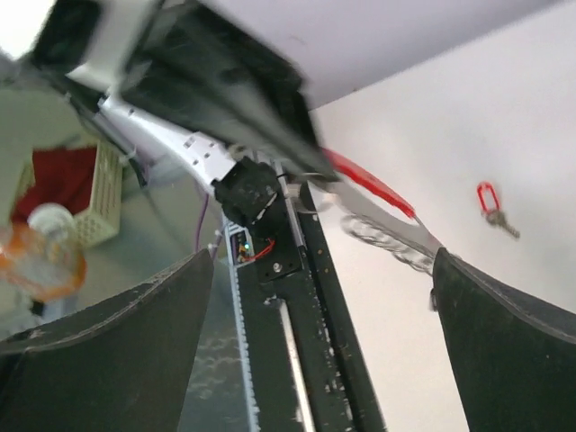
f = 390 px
1. From this vantage point, how far off is the surface at x=415, y=18 in cm? Leave out the unit.
74.7
2. In this image, is the surface at x=152, y=20 over 50cm away from the camera? (yes/no)
No.
3. Along the viewing direction, how far away is the surface at x=302, y=60 in cm? Leave out the unit.
77.4
4. Which one's further back, the surface at x=133, y=188 or the surface at x=442, y=184?
surface at x=133, y=188
